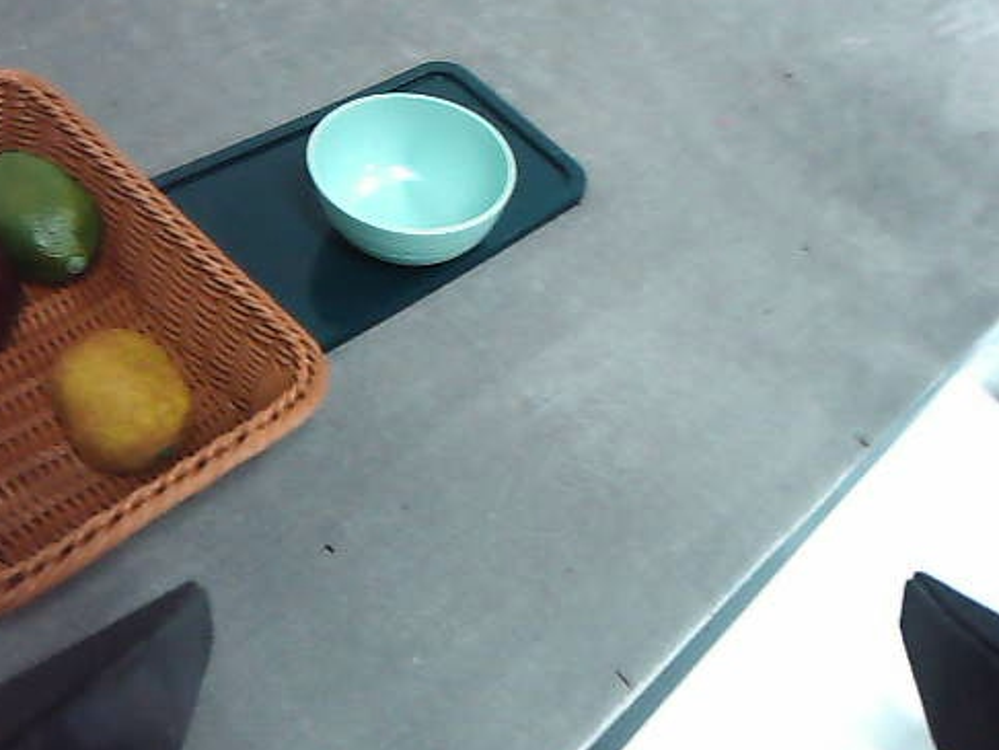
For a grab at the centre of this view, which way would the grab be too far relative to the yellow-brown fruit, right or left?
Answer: right
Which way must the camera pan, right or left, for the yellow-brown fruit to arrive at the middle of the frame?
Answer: left
